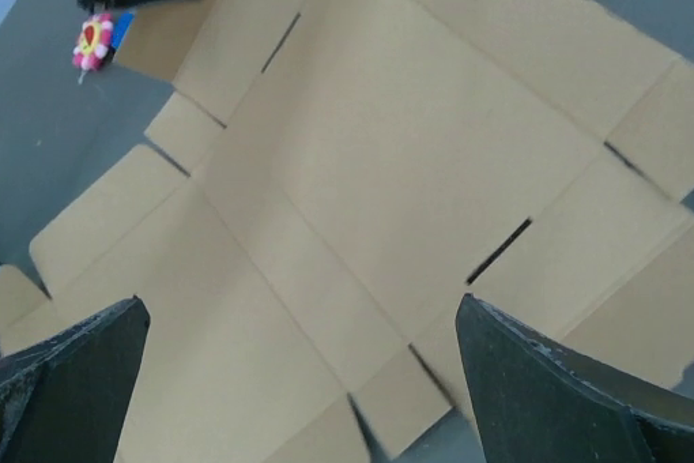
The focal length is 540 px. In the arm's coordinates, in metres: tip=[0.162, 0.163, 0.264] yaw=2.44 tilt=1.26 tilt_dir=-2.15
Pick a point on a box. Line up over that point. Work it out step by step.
Box: at (406, 123)
Where the gripper would land: (431, 386)
Gap right in the image ≈ 0.002 m
Gap up in the image ≈ 0.180 m
Image right, in the arm's axes = (cos(yaw), sin(yaw)) = (cos(2.44), sin(2.44)) = (-0.764, 0.645)
Image up, in the arm's axes = (-sin(yaw), cos(yaw)) = (-0.645, -0.764)
Move = gap right × image right + gap up × image up = 0.002 × (-0.764, 0.645) + 0.180 × (-0.645, -0.764) = (-0.118, -0.136) m
Target = tip + move = (0.162, 0.163) + (-0.118, -0.136) = (0.044, 0.027) m
Distance to move = √((-0.118)² + (-0.136)²) = 0.180 m
Lined up before the move (within 0.02 m)? 0.180 ≥ 0.02, so no
